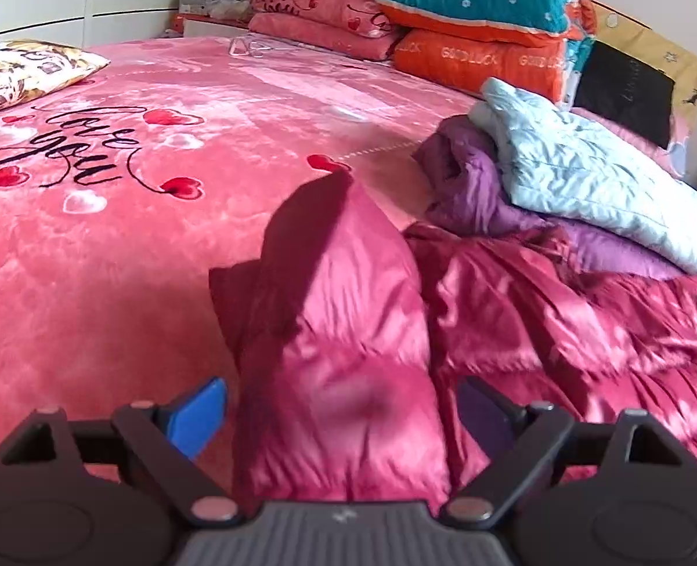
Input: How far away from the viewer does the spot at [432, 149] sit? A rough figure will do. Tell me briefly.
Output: Seen from the camera, the spot at [432, 149] lies at a depth of 0.56m.
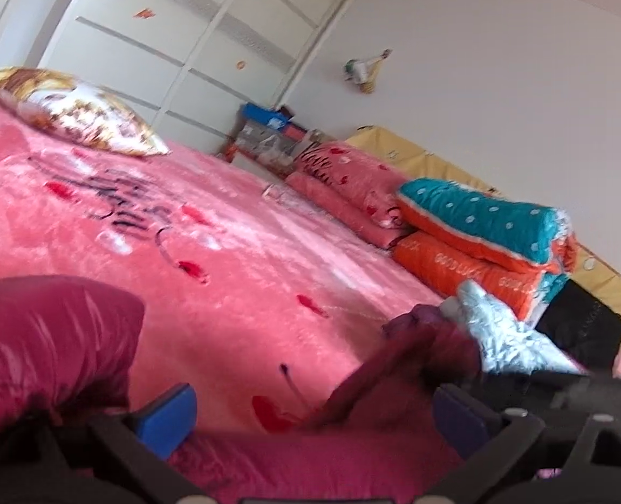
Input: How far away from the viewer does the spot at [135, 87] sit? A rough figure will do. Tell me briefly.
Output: Seen from the camera, the spot at [135, 87] lies at a depth of 1.93m.
